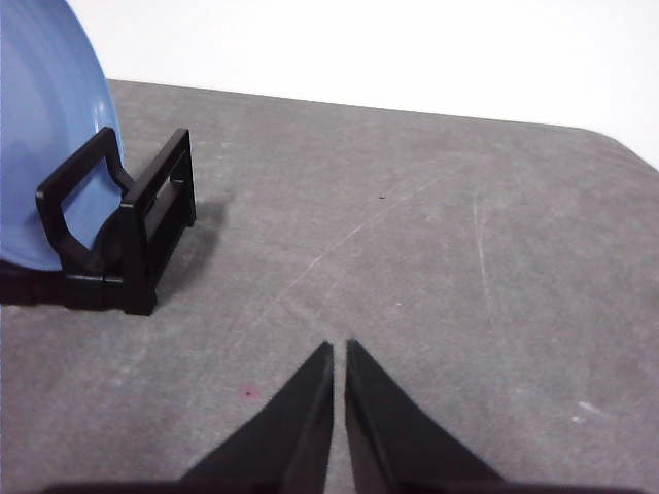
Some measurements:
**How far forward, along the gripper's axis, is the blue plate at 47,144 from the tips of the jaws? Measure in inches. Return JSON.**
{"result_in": 8.8}

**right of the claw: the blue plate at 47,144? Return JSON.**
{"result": false}

